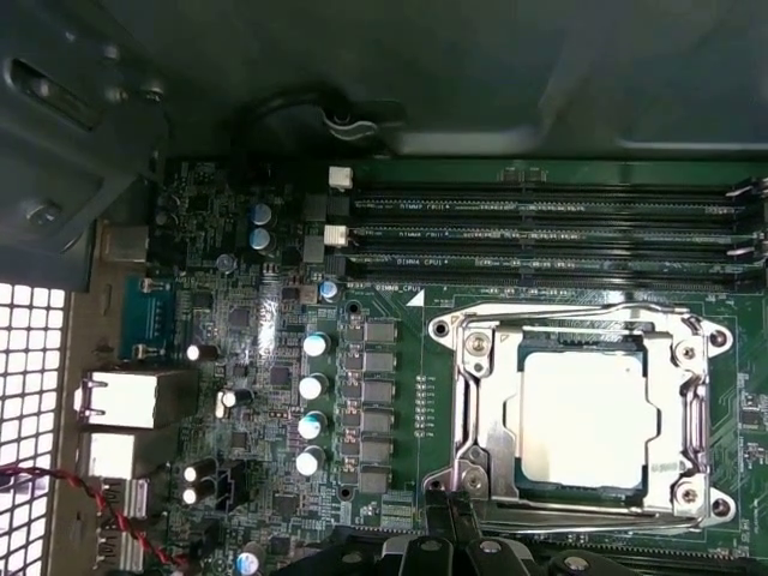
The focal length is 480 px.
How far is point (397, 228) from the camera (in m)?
0.175
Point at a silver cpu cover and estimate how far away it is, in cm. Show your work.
Position in the image: (582, 401)
Endpoints: (454, 417), (707, 417)
Apparent size = 707 - 454 = 253 px
Real size ≈ 8.3 cm
Depth = focal length × real size / apparent size = 480 × 8.3 / 253 = 15.7 cm
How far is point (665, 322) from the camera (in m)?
0.161
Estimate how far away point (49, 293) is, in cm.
14.2
